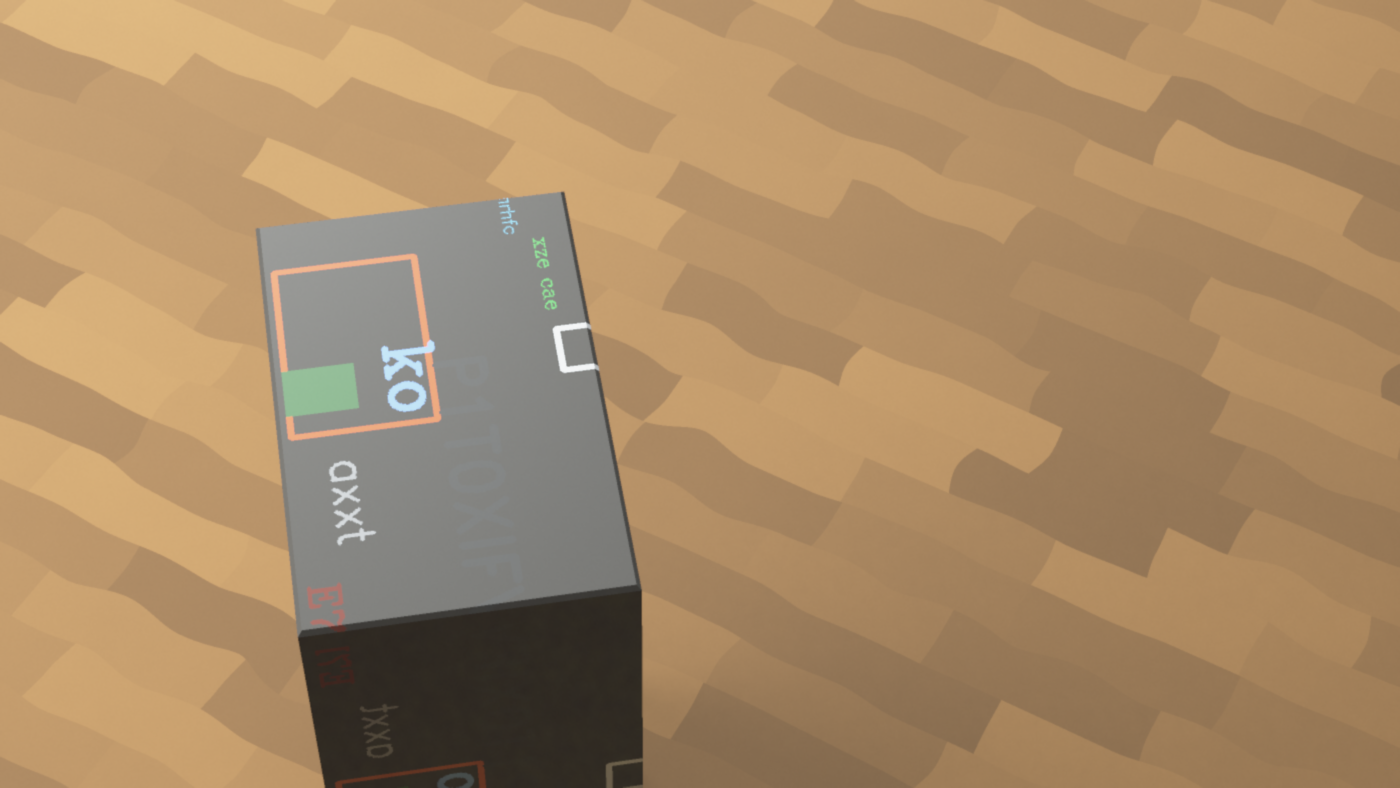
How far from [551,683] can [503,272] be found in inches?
3.01

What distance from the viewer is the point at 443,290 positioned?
1.669ft

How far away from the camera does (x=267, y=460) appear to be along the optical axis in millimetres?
695

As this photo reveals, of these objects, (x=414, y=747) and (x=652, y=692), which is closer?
(x=414, y=747)

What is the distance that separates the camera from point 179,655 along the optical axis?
659 mm

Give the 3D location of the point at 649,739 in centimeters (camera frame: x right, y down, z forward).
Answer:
(-1.2, 7.9, 64.7)

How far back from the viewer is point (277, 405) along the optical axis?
1.615 feet

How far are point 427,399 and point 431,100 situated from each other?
29.0 centimetres

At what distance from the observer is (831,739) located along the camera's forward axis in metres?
0.65

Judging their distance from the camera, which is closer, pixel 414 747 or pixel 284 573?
pixel 414 747

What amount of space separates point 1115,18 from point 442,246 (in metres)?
0.33

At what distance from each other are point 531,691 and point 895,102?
1.061ft

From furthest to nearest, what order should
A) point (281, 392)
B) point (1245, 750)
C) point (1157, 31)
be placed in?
point (1157, 31) → point (1245, 750) → point (281, 392)

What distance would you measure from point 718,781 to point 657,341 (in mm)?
129

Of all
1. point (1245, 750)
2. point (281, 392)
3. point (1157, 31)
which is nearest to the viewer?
point (281, 392)

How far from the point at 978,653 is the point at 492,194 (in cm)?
18.7

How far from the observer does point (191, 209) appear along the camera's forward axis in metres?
0.74

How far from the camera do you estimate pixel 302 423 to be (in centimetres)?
49.0

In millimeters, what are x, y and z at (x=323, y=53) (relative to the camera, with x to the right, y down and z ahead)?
(-104, -94, 781)

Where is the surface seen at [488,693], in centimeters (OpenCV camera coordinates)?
(-3.6, 5.2, 48.7)

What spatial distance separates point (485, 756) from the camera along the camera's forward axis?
1.650 feet

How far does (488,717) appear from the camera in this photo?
19.40 inches

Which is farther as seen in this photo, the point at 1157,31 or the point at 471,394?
the point at 1157,31
